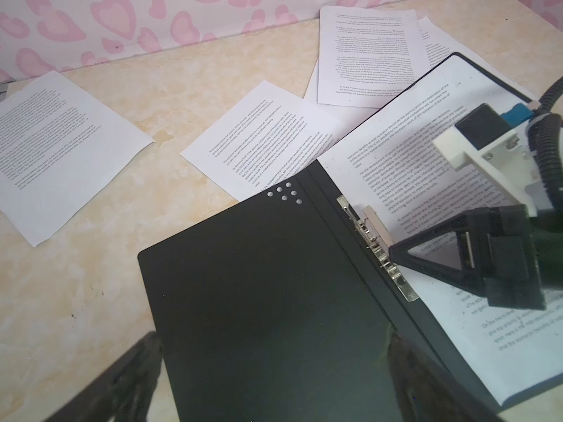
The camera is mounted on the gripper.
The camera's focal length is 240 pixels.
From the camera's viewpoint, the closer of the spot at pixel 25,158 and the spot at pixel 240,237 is the spot at pixel 240,237.
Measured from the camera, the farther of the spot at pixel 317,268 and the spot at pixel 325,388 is the spot at pixel 317,268.
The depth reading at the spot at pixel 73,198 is 32.8 centimetres.
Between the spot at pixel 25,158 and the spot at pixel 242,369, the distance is 44.3 centimetres.
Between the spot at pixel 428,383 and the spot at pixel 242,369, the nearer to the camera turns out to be the spot at pixel 428,383.
